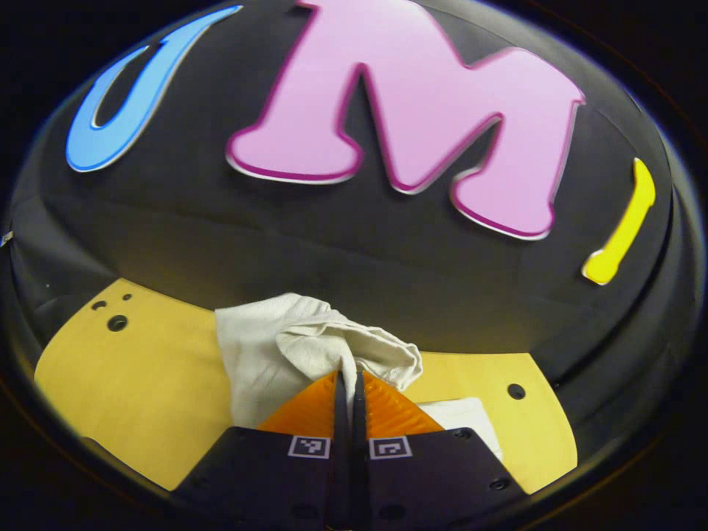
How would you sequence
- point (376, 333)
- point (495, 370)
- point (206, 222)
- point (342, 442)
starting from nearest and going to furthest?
point (342, 442), point (376, 333), point (206, 222), point (495, 370)

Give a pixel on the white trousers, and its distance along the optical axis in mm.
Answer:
[293,349], 142 mm

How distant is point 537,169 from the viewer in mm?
156

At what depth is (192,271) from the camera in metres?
0.270

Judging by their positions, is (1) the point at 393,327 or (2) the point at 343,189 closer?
(2) the point at 343,189

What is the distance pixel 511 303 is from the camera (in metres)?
0.277

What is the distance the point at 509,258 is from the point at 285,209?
247mm

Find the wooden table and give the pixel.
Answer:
(125,376)

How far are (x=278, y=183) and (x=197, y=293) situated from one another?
0.247m

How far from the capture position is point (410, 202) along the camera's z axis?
0.196m

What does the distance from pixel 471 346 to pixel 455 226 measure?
0.289m

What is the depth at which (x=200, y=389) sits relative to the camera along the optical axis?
248 mm

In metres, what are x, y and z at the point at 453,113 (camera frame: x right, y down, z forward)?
(0.080, -0.139, 0.139)

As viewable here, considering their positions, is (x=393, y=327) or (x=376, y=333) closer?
(x=376, y=333)

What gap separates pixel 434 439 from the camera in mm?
58

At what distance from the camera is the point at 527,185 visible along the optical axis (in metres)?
0.169

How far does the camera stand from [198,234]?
227 mm

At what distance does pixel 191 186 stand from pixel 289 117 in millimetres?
129

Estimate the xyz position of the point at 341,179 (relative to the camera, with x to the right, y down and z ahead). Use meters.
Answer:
(-0.011, -0.081, 0.185)
